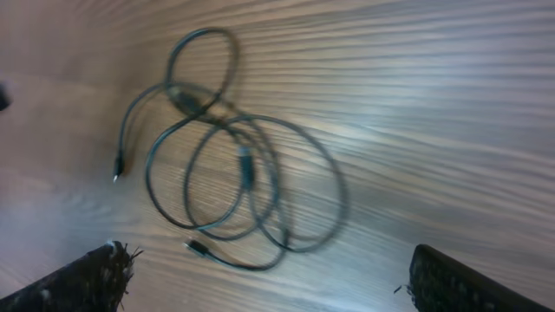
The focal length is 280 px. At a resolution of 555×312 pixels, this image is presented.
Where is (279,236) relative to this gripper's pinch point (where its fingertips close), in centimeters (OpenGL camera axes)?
(0.5, -4.9, -19.5)

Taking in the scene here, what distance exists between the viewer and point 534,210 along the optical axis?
205mm

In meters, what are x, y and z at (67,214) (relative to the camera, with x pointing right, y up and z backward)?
(-0.322, -0.093, -0.432)

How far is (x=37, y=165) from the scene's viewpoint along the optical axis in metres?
0.454

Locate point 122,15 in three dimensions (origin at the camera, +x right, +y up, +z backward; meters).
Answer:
(-0.195, 0.179, -0.357)

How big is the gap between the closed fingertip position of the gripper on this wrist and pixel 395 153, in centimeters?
18.2

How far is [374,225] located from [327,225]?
0.043m

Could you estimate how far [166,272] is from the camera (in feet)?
1.172

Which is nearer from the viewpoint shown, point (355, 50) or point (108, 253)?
point (108, 253)

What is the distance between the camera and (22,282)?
0.498m

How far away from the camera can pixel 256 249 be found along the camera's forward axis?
30.2 centimetres

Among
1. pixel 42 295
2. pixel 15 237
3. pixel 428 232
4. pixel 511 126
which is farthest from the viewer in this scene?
pixel 15 237

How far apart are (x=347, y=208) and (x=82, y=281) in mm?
222

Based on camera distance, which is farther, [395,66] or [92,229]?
[92,229]

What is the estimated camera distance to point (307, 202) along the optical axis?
275 mm

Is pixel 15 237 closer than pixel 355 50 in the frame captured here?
No

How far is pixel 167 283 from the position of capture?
35.8cm

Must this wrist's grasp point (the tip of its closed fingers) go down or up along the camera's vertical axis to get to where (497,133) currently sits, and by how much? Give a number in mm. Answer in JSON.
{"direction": "up", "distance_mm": 51}

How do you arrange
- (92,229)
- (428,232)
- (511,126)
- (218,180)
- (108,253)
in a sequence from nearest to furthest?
(108,253) → (511,126) → (428,232) → (218,180) → (92,229)

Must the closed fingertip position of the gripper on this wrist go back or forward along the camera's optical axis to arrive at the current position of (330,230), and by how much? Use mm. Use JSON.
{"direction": "forward", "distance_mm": 173}

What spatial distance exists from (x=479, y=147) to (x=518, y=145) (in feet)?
0.077

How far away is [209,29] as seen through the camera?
30.7cm

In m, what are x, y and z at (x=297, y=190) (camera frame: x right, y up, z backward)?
(0.022, -0.035, -0.279)

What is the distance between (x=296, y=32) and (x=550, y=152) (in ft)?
0.729

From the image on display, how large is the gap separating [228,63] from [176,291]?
28.5 cm

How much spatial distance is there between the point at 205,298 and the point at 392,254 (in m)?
0.222

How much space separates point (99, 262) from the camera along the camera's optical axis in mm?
81
